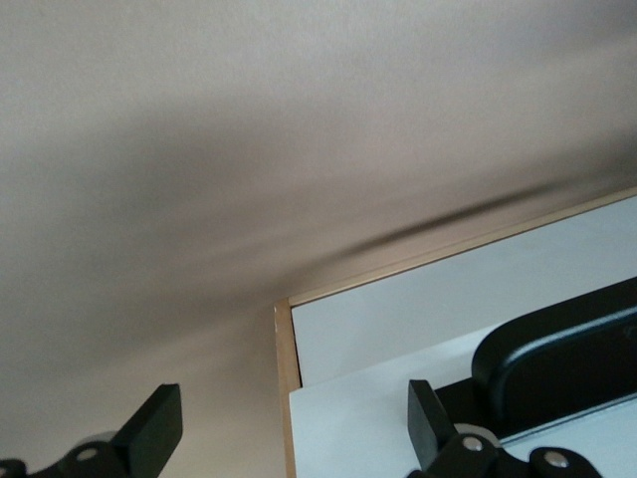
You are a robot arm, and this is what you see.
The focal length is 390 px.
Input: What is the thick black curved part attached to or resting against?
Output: It is on the white flat surface.
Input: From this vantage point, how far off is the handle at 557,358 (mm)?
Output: Approx. 141 mm.
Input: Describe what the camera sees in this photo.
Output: A white, flat-faced piece with light wood-coloured edging sits at the lower right, with a thick black handle-like part on it. Behind it is a plain greyish-beige surface with soft shadows. Two dark gripper fingers reach in from the bottom edge.
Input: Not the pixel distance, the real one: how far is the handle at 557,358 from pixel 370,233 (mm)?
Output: Approx. 155 mm.
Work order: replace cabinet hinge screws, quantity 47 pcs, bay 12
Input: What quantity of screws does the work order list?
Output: 47 pcs
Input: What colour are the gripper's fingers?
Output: The gripper's fingers are black.
